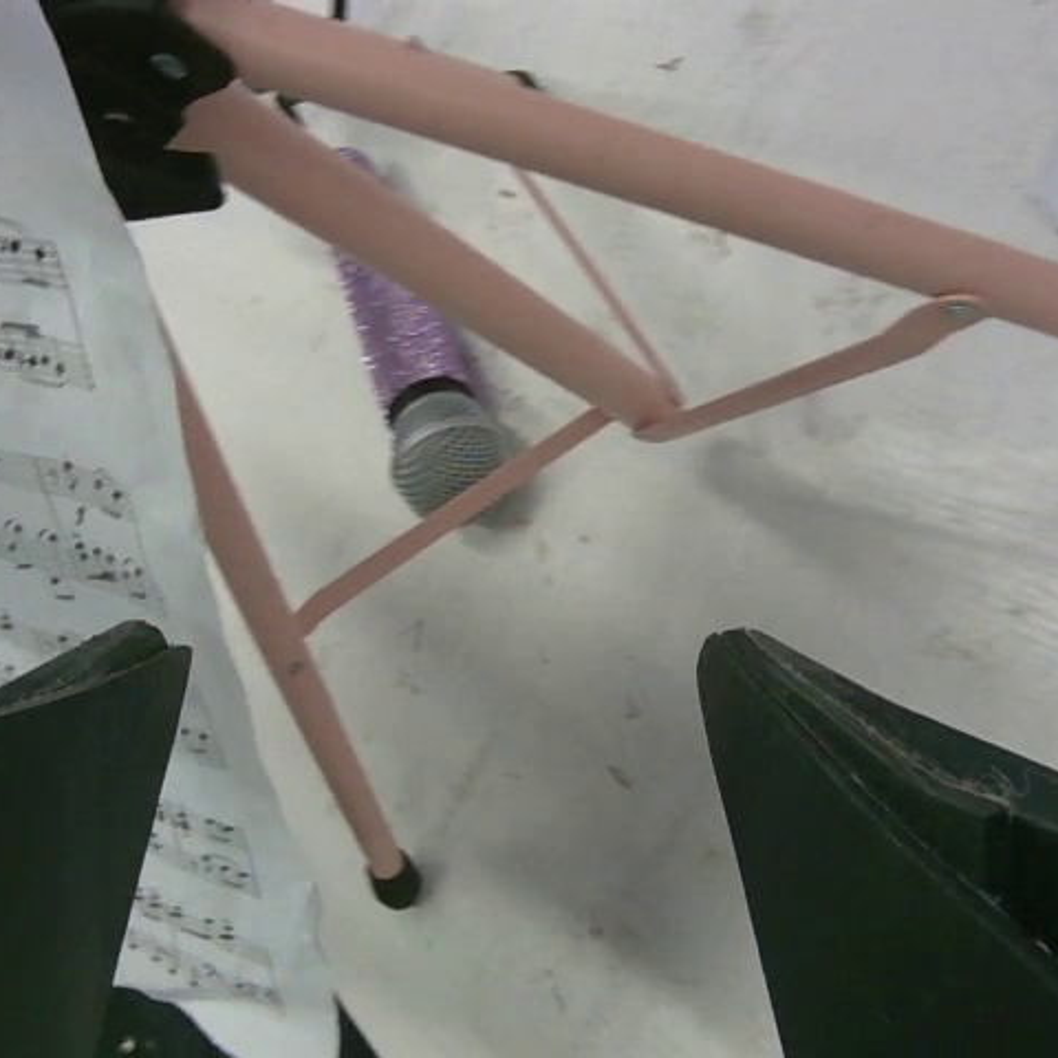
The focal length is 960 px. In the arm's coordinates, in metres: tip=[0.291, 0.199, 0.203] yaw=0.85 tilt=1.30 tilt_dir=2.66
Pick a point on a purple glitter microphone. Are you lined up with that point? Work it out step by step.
Purple glitter microphone: at (452, 446)
Spot straight below the gripper: (866, 750)
Error right in the picture ≈ -0.129 m
Error up in the picture ≈ 0.125 m
Picture right, in the arm's axes = (cos(yaw), sin(yaw)) = (cos(0.85), sin(0.85)) = (0.660, 0.751)
Picture up, in the arm's axes = (-sin(yaw), cos(yaw)) = (-0.751, 0.660)
Move = error right · picture right + error up · picture up = -0.129 · (0.660, 0.751) + 0.125 · (-0.751, 0.660) = (-0.179, -0.014) m
Goal = tip + move = (0.291, 0.199) + (-0.179, -0.014) = (0.112, 0.185) m
Length of the move = √((-0.179)² + (-0.014)²) = 0.180 m
Lined up (within 0.02 m)? 0.180 ≥ 0.02, so no
